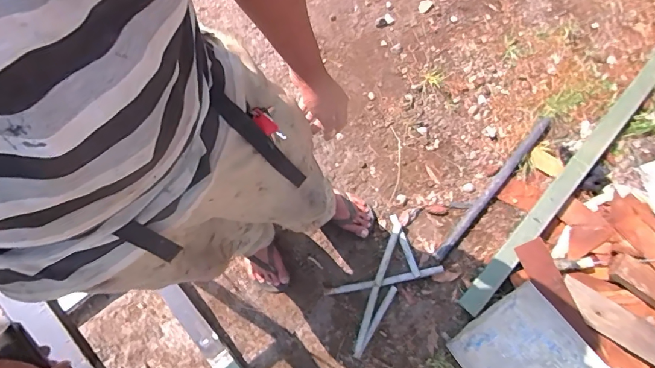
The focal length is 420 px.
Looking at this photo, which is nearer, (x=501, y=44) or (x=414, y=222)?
(x=414, y=222)

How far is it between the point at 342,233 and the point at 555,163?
689mm

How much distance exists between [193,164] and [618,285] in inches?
47.35

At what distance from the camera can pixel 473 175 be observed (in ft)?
4.249

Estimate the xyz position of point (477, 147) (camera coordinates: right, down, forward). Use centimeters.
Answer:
(47.3, -11.5, 130.7)

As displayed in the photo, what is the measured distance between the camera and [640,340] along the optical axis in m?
1.099

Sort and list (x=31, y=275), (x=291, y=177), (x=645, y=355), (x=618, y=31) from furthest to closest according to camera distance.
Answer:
(x=618, y=31), (x=645, y=355), (x=291, y=177), (x=31, y=275)

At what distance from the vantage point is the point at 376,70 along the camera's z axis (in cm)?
138.7

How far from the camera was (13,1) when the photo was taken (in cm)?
16.6

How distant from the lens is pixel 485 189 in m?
1.286

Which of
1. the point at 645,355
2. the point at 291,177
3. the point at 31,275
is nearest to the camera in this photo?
the point at 31,275

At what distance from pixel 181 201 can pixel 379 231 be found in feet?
2.838

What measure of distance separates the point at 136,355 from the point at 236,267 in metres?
0.371

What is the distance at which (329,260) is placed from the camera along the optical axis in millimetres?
1253

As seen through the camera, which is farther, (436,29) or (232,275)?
(436,29)

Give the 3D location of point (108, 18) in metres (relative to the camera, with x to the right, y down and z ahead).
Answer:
(-0.112, -0.085, 0.214)

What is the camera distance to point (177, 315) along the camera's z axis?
1.161m

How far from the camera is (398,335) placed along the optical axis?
119.0 cm

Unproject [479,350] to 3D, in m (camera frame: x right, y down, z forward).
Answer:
(0.351, 0.384, 0.958)

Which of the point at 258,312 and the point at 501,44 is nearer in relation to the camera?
the point at 258,312

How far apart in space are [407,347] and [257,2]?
1.019 meters

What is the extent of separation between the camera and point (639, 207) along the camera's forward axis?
1.178 m

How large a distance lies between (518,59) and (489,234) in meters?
0.610
